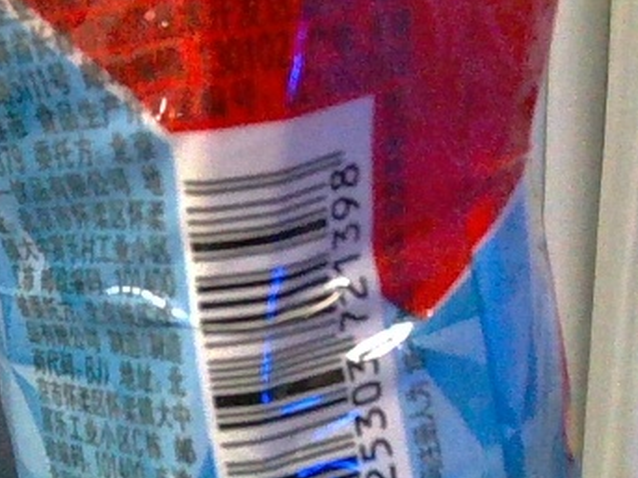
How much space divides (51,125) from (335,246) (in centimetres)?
2.6

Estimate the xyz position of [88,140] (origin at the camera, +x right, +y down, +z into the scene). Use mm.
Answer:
(-19, -8, 60)

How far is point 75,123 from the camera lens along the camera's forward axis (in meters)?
0.06

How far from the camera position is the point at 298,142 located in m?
0.06

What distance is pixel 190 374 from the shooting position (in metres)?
0.06

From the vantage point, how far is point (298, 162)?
0.06 metres

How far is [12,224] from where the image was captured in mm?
64

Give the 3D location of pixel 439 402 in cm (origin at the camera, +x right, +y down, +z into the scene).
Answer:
(1.0, 1.4, 6.3)

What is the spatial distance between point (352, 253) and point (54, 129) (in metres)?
0.03

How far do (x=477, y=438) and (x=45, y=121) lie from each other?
45mm

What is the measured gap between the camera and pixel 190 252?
0.06m

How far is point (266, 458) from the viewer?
2.35 inches

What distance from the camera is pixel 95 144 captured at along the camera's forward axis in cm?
6.0

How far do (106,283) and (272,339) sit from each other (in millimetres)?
15

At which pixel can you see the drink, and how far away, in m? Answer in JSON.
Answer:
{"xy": [212, 268], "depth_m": 0.059}
